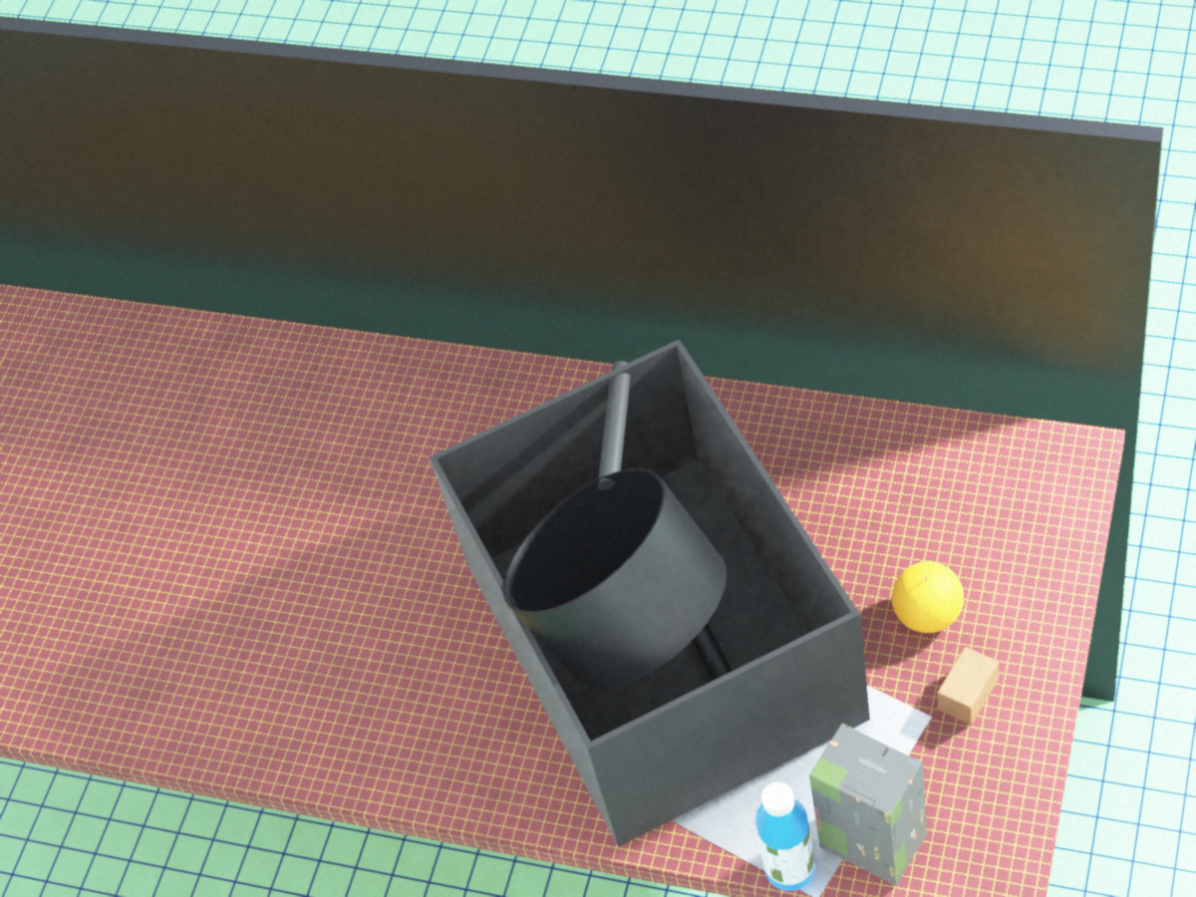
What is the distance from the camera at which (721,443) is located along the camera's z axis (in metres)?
2.484

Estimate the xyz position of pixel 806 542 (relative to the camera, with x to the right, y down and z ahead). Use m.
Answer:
(0.211, 0.095, 2.307)

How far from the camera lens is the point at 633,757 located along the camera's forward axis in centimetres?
226.1

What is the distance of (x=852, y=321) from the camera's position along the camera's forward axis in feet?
8.700

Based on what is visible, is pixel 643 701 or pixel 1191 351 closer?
pixel 643 701

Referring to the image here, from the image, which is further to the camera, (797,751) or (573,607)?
(797,751)

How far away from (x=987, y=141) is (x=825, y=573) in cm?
47.5

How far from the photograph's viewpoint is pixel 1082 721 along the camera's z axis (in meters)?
3.209

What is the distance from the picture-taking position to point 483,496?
2520 millimetres

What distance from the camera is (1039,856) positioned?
2.315m

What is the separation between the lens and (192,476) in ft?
9.005

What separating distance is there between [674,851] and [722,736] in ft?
0.498

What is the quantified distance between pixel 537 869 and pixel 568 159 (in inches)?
44.17

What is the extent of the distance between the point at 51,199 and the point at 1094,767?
1596mm

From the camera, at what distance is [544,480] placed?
2549 mm

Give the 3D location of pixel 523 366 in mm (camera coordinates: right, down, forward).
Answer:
(-90, -100, 2769)

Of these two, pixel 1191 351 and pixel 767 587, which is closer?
pixel 767 587

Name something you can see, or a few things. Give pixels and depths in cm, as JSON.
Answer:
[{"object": "bottle", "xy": [784, 838], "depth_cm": 223.6}]
